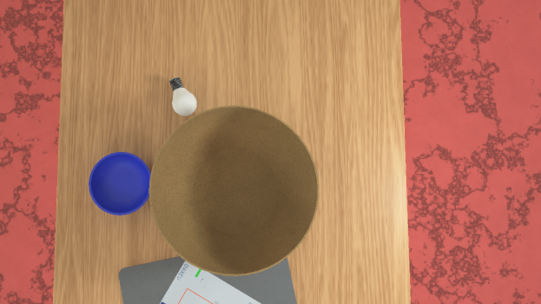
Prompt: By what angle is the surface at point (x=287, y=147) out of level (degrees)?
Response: 70 deg

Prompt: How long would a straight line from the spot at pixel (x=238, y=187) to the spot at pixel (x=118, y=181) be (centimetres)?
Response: 17.1 cm

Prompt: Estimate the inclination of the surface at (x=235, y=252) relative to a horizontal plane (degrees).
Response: 59 deg

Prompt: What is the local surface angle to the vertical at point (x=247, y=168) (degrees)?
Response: 90 deg

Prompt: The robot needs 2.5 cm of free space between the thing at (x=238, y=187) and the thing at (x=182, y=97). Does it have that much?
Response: yes

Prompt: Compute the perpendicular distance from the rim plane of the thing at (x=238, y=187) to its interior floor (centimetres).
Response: 9.6 cm

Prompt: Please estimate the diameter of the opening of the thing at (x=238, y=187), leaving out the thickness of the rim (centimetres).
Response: 19.4 cm

